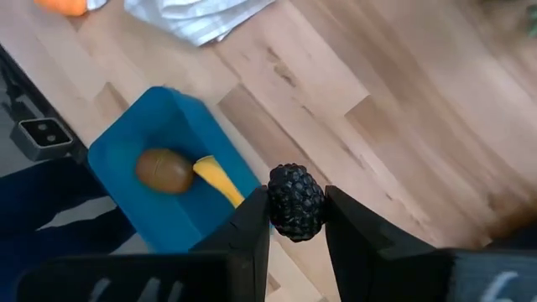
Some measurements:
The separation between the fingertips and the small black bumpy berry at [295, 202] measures 0.6 in.
